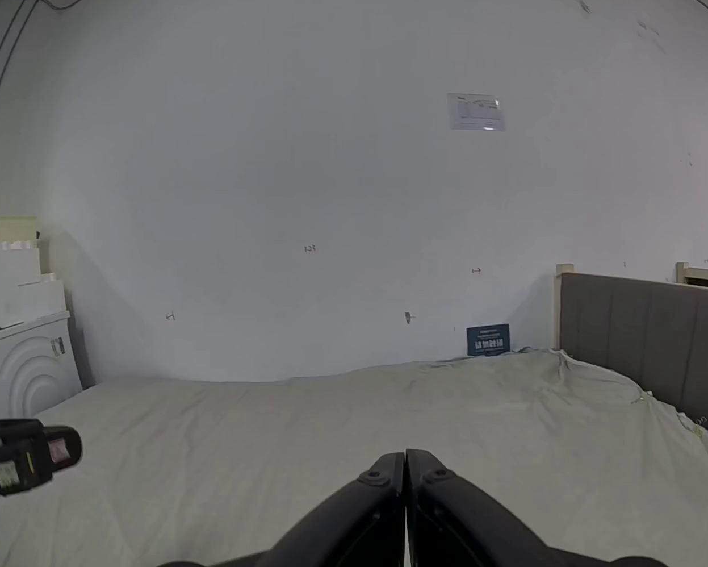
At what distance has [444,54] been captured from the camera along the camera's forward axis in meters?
1.085

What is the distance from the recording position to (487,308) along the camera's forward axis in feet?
3.758

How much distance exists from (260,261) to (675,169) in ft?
6.655

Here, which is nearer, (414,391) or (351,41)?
(414,391)

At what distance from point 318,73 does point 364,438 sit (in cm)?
127.5

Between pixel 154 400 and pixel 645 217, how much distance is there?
2.171 metres

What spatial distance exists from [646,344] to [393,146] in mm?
1035

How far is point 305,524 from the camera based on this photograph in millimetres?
61

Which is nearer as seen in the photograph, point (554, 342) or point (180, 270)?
point (554, 342)

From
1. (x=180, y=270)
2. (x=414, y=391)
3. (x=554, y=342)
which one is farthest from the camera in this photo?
(x=180, y=270)

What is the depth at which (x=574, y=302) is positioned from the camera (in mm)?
912

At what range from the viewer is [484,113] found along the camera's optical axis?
1.095m

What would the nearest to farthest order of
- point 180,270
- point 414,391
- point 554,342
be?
point 414,391, point 554,342, point 180,270

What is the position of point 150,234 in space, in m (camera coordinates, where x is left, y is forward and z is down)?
(0.868, 1.207, -0.220)

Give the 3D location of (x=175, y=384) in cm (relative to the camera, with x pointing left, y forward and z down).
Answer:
(72.8, 113.7, 37.8)

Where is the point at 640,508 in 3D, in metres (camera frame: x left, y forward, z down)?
(-0.409, 0.260, 0.329)

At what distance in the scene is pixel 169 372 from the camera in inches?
48.92

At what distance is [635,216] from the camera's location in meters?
1.060

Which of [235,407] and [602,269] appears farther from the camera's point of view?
[602,269]

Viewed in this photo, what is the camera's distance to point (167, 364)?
1.241m

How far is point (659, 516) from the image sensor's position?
0.743 feet

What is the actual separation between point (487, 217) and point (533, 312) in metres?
0.419

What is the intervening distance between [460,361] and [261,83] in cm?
132.8
